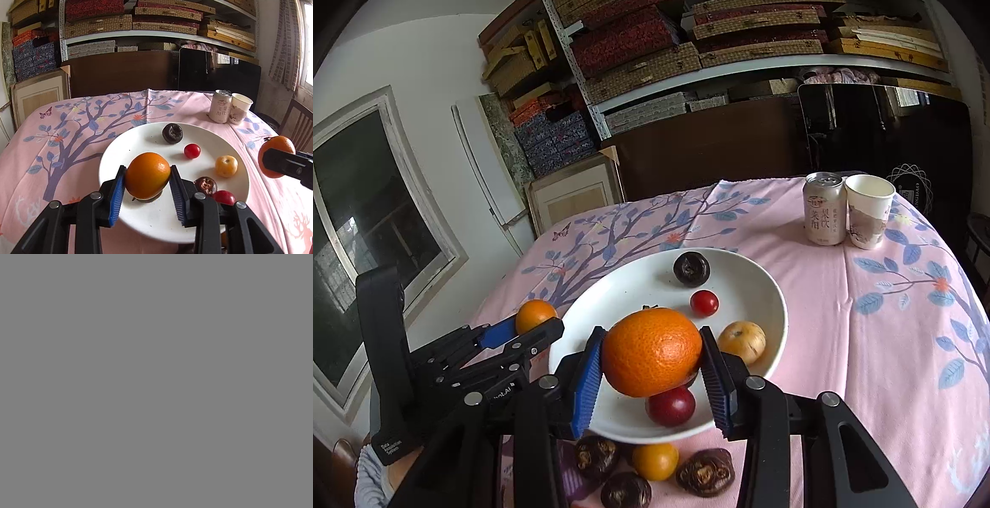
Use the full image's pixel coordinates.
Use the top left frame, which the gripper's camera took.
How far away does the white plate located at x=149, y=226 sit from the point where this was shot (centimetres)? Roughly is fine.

14 cm

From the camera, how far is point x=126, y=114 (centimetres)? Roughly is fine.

41 cm

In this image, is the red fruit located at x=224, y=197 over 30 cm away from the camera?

nope

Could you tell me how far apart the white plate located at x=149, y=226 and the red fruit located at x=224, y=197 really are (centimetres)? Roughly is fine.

10 cm

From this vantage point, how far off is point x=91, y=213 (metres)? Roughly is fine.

0.06 m

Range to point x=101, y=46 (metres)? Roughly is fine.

0.92 m

